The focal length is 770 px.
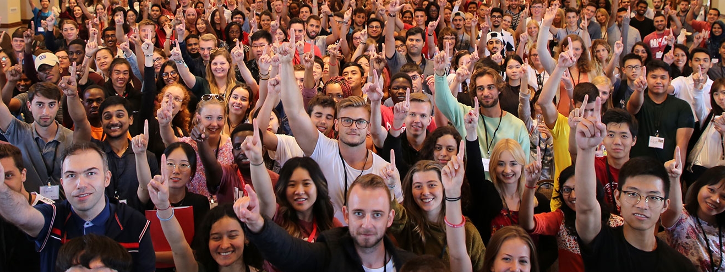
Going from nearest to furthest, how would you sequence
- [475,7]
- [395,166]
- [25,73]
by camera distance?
[395,166], [25,73], [475,7]

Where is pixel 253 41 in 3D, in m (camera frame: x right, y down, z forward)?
(-1.00, -0.86, 7.01)

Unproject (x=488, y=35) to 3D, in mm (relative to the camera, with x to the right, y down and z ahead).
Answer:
(1390, -1108, 8541)

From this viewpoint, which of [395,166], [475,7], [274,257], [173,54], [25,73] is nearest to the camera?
[274,257]

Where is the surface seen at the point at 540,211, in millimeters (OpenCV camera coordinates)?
(880, 374, 3798)

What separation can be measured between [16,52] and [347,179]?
4.73m

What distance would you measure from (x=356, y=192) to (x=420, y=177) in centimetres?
59

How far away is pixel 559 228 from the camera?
11.5 feet

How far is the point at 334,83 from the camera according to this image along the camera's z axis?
5.37m

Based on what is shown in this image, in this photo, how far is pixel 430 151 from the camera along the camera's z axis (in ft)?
12.7

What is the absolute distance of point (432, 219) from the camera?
10.8ft

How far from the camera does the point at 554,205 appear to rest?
392 centimetres

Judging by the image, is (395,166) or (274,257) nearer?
(274,257)

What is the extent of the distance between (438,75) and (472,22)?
3.96m

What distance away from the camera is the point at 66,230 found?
2957 millimetres

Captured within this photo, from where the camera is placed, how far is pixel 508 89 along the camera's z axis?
220 inches

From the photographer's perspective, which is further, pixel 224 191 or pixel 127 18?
pixel 127 18

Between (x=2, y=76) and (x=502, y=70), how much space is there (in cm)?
413

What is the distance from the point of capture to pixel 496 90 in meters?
4.73

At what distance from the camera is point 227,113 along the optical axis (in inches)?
198

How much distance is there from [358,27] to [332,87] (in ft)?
14.1

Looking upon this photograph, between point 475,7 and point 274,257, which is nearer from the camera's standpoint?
point 274,257

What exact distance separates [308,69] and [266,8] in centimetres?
641
